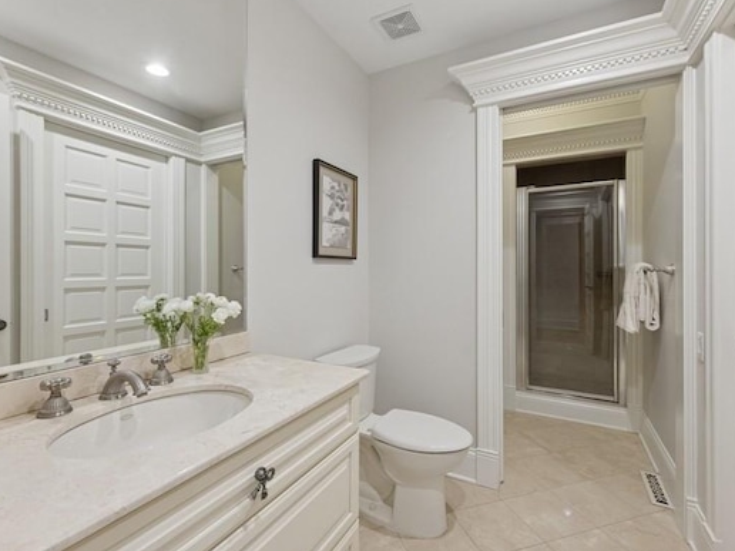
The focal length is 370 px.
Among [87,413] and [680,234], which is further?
[680,234]

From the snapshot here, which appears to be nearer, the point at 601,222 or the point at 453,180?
the point at 453,180

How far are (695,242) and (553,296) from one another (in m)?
1.63

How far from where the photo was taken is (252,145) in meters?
1.61

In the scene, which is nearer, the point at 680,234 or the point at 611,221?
the point at 680,234

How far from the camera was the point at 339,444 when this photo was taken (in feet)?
3.95

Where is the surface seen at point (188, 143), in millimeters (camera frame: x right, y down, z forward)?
(-673, -500, 1385)

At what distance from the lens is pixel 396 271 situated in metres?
2.42

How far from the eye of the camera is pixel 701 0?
4.45 ft

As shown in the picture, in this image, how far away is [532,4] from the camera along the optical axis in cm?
185

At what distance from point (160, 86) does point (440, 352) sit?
6.26 ft

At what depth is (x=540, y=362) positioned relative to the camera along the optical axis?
316cm

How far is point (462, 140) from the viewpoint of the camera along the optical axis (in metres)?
2.17

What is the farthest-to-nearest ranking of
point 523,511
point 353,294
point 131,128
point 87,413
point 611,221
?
point 611,221 > point 353,294 > point 523,511 > point 131,128 > point 87,413

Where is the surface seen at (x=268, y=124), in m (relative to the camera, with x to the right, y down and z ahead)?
(-0.46, -0.70, 1.69)

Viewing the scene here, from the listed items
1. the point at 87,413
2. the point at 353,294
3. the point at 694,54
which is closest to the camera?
the point at 87,413

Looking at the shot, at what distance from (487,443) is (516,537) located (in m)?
0.47

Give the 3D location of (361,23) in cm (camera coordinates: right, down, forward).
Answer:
(-4, -138, 200)

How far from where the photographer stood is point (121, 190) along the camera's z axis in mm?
1166

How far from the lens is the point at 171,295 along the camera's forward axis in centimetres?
131

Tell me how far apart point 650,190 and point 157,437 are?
2.97 m

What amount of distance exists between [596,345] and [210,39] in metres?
3.28

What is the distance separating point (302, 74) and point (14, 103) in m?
1.28
